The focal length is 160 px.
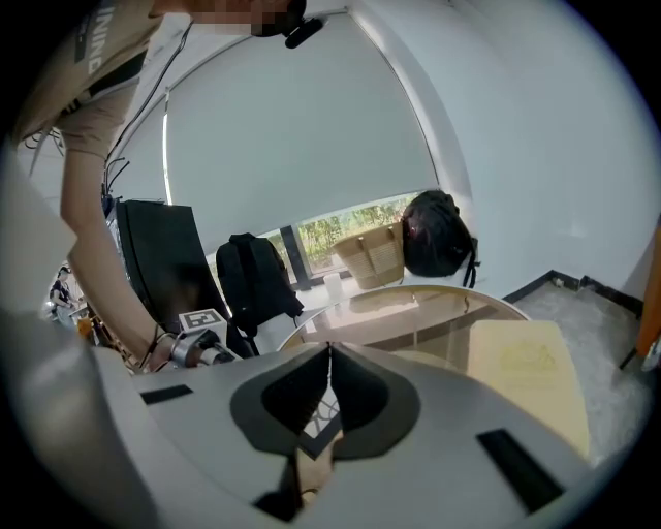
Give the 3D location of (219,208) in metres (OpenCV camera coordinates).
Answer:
(-0.667, -0.326, 0.775)

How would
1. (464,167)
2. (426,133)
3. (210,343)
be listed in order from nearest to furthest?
1. (210,343)
2. (464,167)
3. (426,133)

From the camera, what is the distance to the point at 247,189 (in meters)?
0.745

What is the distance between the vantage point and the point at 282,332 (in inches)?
27.71

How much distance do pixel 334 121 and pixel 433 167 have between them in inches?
22.67

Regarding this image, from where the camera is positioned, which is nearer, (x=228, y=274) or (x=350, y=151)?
(x=228, y=274)

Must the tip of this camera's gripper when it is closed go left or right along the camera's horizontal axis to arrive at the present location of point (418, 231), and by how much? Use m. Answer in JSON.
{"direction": "right", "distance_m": 0.338}

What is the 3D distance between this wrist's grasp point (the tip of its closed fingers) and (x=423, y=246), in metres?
0.580

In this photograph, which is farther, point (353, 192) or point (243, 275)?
point (353, 192)

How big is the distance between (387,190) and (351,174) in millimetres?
199

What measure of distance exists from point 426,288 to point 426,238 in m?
0.192

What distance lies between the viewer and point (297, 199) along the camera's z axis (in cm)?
75.0

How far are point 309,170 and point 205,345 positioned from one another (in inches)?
31.50

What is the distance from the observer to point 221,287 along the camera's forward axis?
655 mm

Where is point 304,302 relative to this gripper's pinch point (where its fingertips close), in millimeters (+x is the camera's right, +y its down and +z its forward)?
(-137, 145, 665)

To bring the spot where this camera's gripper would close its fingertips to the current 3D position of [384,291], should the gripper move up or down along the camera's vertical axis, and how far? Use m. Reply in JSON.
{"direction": "down", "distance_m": 0.047}

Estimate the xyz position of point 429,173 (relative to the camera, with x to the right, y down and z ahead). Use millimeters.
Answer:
(511, -478, 679)

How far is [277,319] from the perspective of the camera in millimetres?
689

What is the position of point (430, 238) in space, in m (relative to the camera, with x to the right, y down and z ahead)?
(0.352, -0.091, 0.505)

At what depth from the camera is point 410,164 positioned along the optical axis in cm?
67.7

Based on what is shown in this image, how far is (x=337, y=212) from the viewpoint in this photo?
0.775m

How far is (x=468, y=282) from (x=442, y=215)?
1.144 ft

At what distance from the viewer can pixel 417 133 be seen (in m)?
0.630

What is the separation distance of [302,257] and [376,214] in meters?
0.567

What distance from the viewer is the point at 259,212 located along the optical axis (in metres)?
0.773

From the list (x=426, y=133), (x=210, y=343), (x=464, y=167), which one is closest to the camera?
(x=210, y=343)

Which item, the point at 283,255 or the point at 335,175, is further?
the point at 283,255
